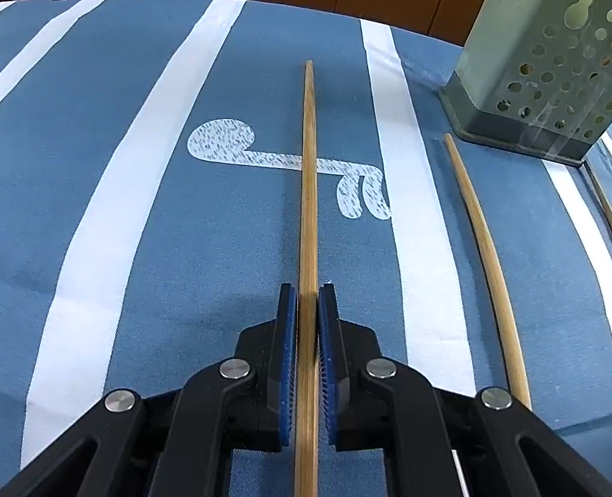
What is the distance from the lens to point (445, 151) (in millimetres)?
203

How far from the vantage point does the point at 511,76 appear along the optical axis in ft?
0.568

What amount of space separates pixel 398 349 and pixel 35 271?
14.2 centimetres

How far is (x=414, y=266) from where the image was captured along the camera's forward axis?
154mm

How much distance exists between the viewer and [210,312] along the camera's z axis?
0.127m

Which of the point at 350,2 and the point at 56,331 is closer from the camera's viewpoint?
the point at 56,331

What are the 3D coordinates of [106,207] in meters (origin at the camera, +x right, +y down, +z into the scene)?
(-0.084, -0.015, 0.140)

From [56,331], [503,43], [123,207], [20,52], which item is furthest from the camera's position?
[20,52]

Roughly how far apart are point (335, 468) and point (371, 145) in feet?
0.511

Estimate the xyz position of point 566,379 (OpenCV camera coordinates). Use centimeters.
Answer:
(11.9, 6.5, 13.3)

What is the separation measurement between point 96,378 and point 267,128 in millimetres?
142

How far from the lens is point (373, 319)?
137 mm

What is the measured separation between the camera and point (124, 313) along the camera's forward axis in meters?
0.119

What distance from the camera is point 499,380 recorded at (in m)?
0.130

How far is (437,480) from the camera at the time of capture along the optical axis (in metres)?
0.049

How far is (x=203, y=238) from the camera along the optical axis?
5.61 inches

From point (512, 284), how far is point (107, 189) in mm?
190

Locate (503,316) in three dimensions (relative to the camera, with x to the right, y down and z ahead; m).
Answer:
(0.085, 0.031, 0.143)

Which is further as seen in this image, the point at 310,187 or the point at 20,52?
the point at 20,52

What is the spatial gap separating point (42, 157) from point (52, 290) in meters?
0.075

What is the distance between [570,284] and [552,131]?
11.1cm

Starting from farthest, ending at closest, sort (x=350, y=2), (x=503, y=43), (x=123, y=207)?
(x=350, y=2) > (x=503, y=43) > (x=123, y=207)

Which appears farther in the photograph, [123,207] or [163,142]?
[163,142]
